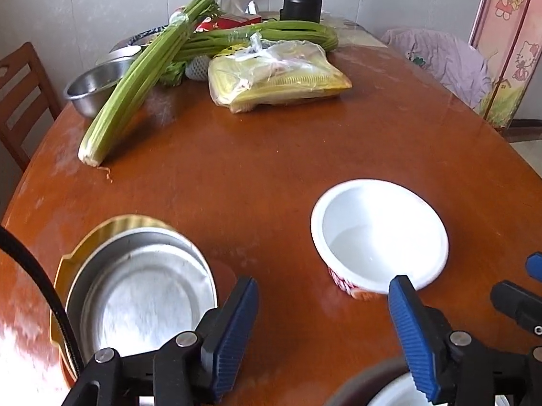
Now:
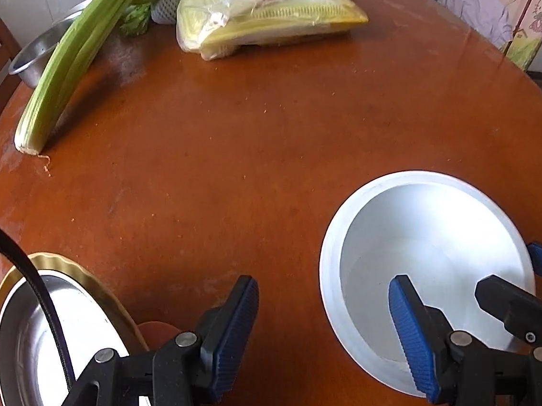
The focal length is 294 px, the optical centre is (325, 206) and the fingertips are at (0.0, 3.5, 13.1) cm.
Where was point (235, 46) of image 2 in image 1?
[255, 104]
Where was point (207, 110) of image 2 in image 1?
[236, 147]
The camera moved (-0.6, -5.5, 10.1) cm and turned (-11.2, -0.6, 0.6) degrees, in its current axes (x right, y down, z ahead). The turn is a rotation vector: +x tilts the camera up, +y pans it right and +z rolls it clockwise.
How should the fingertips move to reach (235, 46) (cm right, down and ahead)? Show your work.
Match in image 1: (255, 104)
Lens distortion: too large to triangulate
Depth by eye ≈ 26.5 cm
Right of the camera ≈ -9.5 cm
Down from the camera ≈ -16.9 cm
Offset = (right, down, depth) − fingertips = (-9.5, -16.9, 26.5) − (0.0, 3.5, 13.1) = (-9.5, -20.4, 13.4) cm
Would the fingertips close on that exact spot? no
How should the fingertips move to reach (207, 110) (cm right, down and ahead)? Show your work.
Match in image 1: (236, 147)
Lens distortion: too large to triangulate
Depth by eye ≈ 23.0 cm
Right of the camera ≈ -10.2 cm
Down from the camera ≈ -8.3 cm
Offset = (right, down, depth) − fingertips = (-10.2, -8.3, 23.0) − (0.0, 3.5, 13.1) = (-10.2, -11.8, 9.9) cm
Would the fingertips close on that exact spot? no
